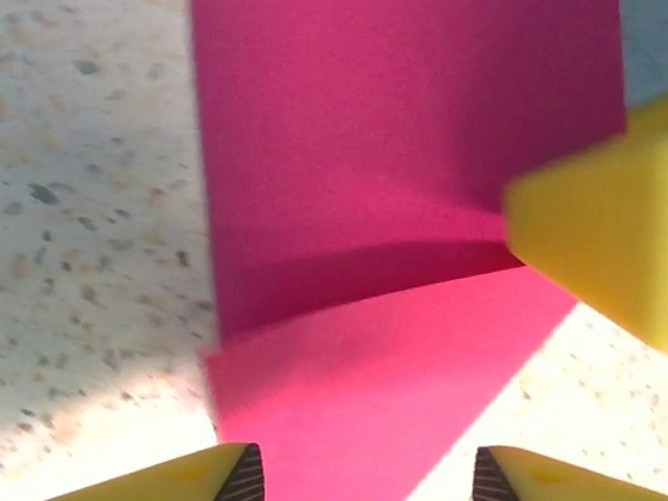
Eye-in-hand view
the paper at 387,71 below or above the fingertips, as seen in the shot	above
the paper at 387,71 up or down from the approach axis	up
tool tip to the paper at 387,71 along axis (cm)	6.4
